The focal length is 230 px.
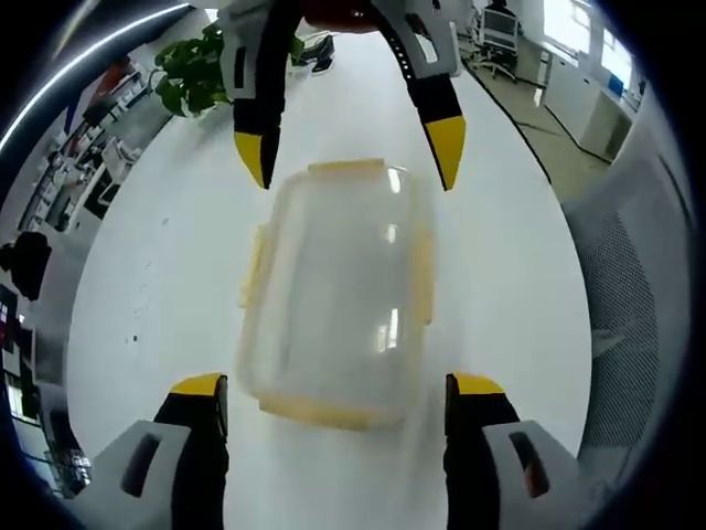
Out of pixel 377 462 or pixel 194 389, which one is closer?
pixel 194 389

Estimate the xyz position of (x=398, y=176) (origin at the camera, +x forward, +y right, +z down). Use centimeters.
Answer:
(24.8, 5.8, -10.4)

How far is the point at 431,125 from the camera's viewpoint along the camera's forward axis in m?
0.095

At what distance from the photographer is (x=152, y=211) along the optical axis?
1.167ft

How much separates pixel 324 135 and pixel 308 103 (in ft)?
0.489

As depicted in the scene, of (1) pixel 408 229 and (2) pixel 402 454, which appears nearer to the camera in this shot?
(2) pixel 402 454

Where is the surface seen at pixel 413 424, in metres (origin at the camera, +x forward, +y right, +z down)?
(0.150, 0.052, 0.124)

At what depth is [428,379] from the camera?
16.3 cm

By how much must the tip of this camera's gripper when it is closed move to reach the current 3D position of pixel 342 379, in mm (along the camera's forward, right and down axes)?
(50, -1, 40)

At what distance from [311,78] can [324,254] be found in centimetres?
52.2

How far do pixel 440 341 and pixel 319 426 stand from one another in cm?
12.3

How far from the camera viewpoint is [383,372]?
0.561 ft

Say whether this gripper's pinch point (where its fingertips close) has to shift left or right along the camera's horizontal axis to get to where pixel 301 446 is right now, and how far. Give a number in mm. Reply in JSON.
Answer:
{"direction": "left", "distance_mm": 37}

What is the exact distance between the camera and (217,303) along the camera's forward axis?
0.228 m

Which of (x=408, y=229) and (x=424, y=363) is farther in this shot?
(x=408, y=229)

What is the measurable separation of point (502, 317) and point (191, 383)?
0.223 m

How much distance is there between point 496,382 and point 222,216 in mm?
364

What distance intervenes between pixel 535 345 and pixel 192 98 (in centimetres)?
71.9

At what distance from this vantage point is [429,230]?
21.5 centimetres

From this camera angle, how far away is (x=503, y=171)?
22.7 cm

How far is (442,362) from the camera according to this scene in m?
0.166

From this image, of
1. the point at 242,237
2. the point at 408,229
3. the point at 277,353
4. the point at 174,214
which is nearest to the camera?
the point at 277,353

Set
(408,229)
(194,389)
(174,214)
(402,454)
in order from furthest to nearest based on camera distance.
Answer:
1. (174,214)
2. (408,229)
3. (402,454)
4. (194,389)

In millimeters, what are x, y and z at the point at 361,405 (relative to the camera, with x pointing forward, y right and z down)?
(163, 11, 110)

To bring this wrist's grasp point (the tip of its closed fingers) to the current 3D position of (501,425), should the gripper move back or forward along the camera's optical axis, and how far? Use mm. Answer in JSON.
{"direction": "back", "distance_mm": 71}

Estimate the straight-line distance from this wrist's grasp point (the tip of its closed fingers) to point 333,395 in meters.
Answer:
0.071

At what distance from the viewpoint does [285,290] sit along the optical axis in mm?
217
